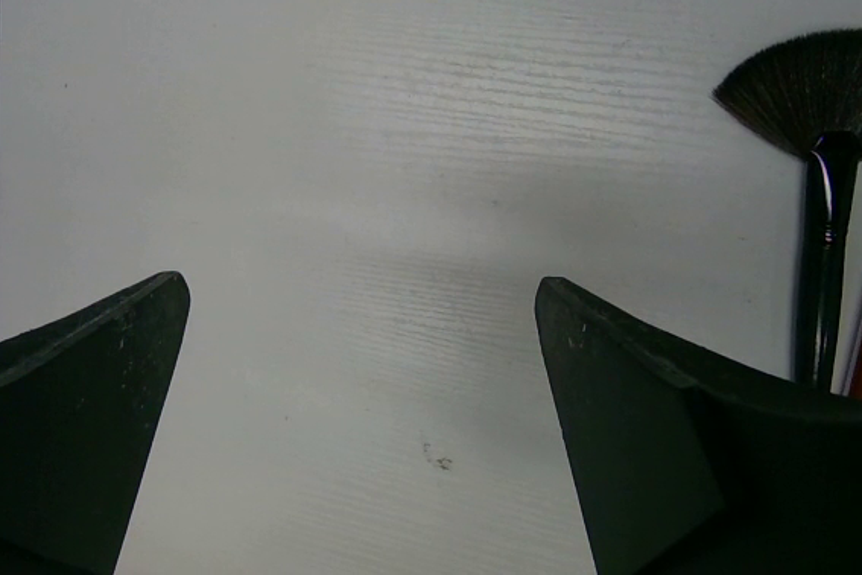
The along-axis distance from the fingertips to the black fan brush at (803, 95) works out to 10.0 cm.
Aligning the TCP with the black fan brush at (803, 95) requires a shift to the right.
